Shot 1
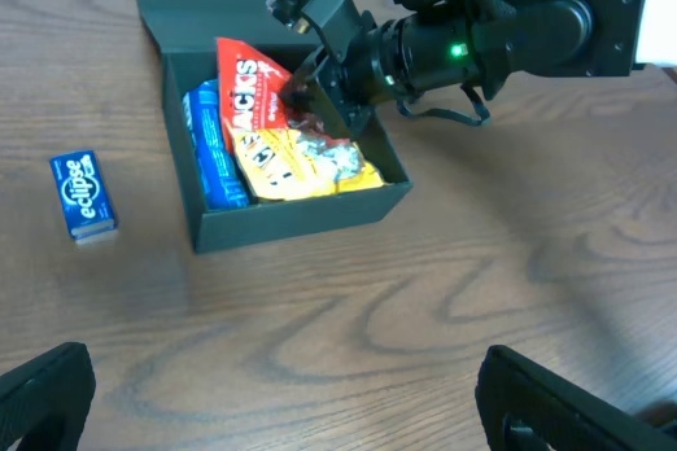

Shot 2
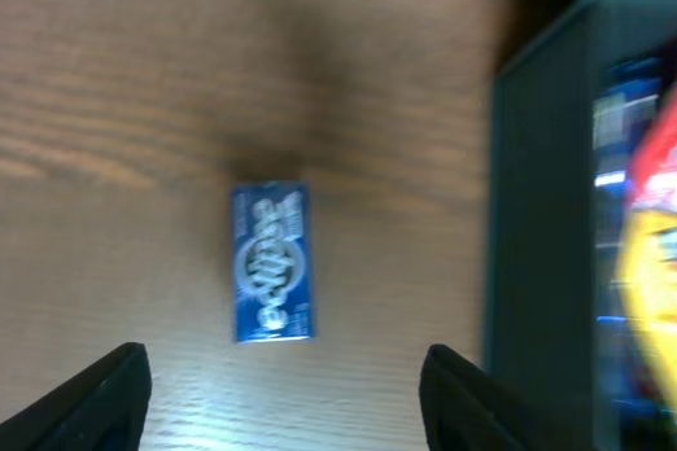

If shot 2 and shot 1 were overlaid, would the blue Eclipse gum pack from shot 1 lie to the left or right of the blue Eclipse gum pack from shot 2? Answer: left
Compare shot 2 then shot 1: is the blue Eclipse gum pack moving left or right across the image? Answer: left
